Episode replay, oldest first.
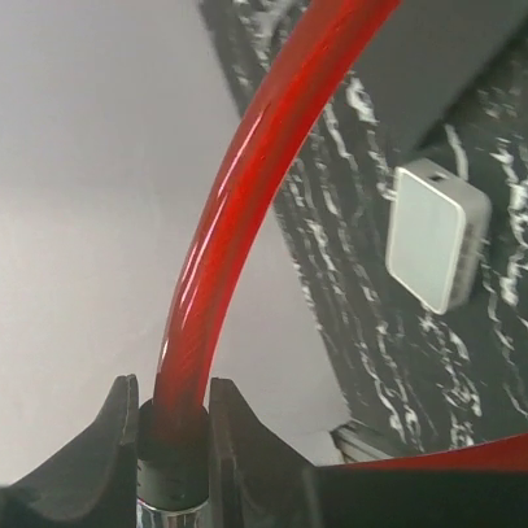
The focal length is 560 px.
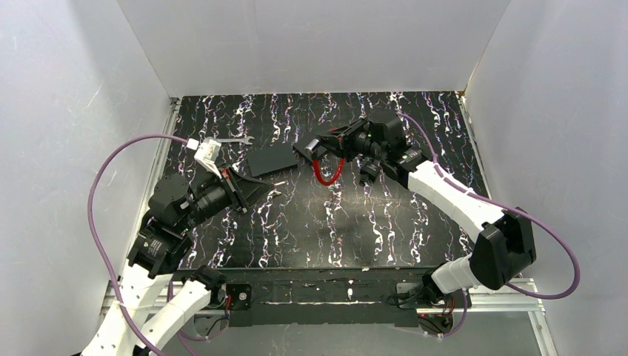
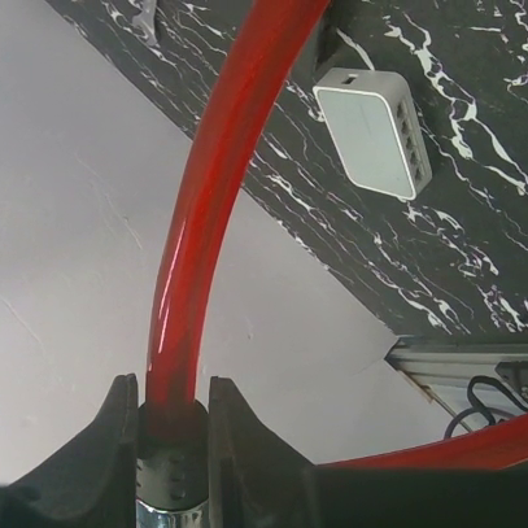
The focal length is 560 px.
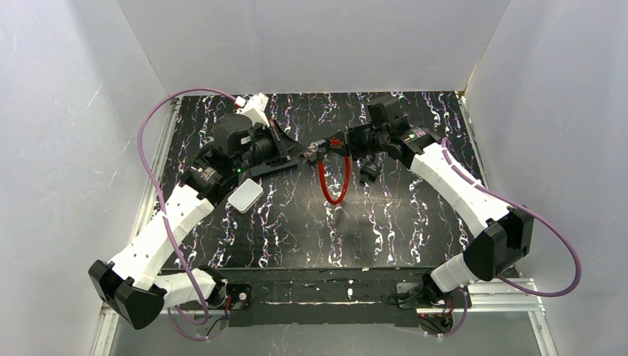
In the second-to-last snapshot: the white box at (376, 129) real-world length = 110 mm
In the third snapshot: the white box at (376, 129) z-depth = 410 mm
